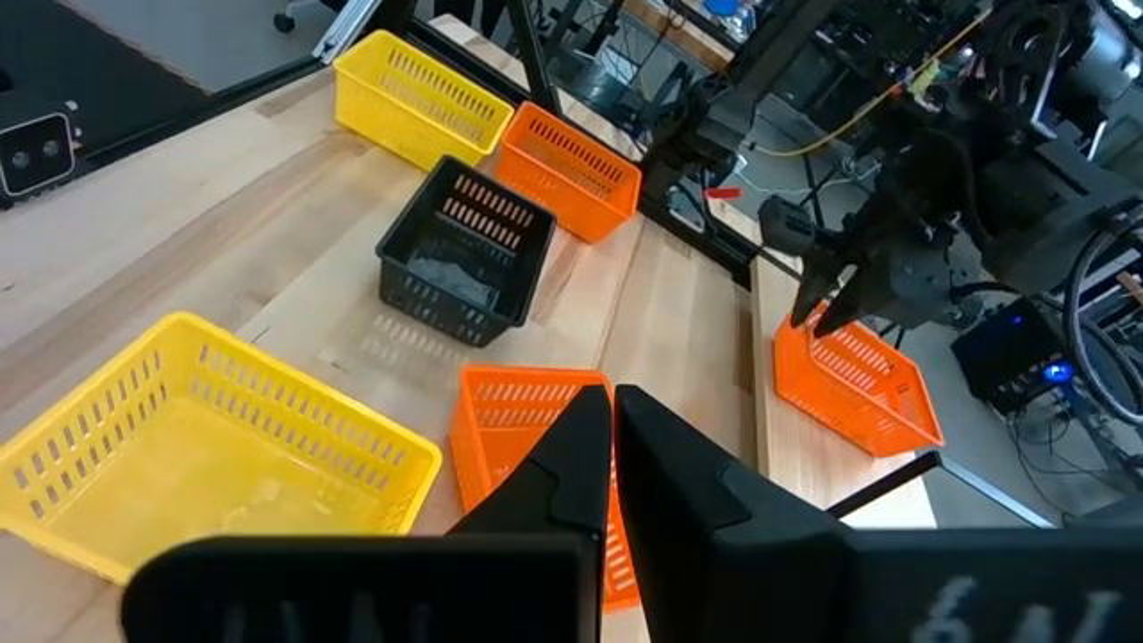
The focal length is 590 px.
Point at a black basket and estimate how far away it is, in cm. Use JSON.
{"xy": [461, 249], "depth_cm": 50.9}
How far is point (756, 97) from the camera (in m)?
0.584
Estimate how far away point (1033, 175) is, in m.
0.321
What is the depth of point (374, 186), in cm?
50.4
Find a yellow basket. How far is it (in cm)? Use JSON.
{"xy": [461, 116], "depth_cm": 60.5}
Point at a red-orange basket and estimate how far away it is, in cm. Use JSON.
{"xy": [831, 377], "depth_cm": 49.1}
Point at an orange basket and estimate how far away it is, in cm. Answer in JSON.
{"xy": [513, 400], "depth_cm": 39.7}
